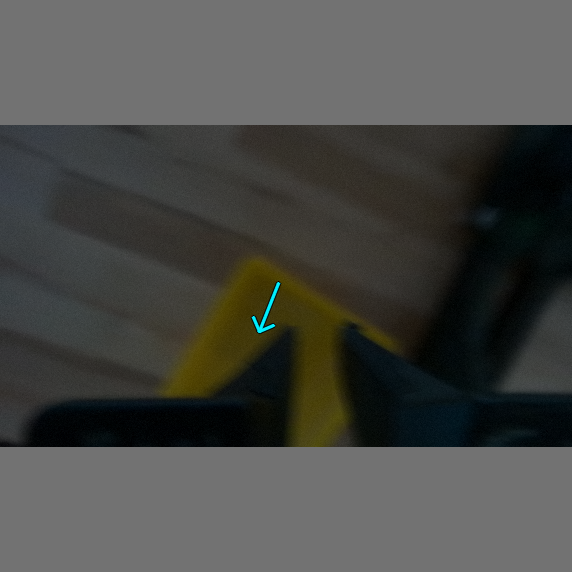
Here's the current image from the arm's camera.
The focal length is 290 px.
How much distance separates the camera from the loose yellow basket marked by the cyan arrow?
Approx. 24.5 cm
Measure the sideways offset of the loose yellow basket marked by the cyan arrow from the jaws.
Left: 3.8 cm
